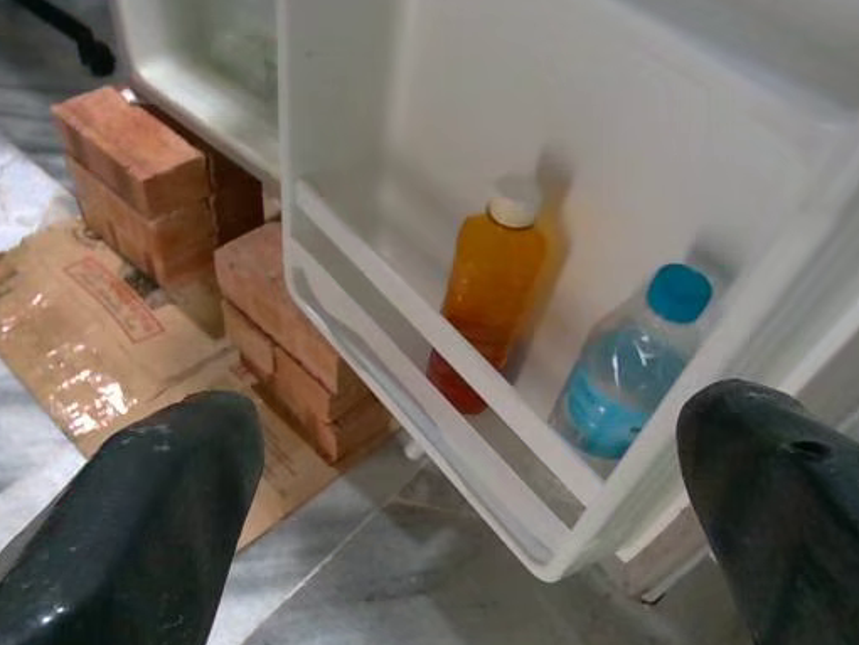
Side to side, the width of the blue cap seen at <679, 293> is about 2.8cm.
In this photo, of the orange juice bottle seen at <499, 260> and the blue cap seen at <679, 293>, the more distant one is the orange juice bottle.
